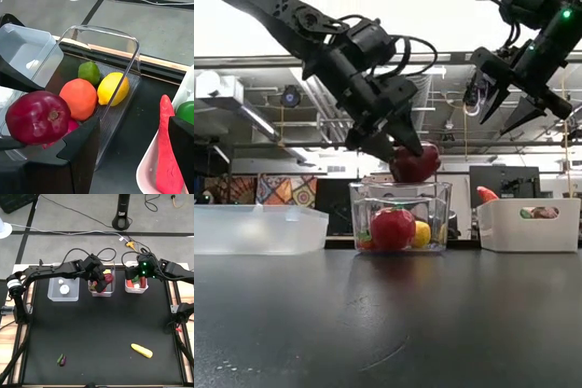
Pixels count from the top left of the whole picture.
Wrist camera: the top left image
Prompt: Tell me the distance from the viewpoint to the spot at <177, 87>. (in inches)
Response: Somewhere near 12.3 in.

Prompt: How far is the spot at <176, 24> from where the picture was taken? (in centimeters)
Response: Depth: 136.5 cm.

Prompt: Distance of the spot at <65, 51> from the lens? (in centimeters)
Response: The depth is 45.7 cm.

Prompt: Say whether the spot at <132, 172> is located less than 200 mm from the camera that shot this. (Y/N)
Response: N

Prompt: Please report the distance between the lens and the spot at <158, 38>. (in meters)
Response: Close to 1.378 m.

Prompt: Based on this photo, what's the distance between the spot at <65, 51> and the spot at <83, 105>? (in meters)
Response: They're about 0.201 m apart.

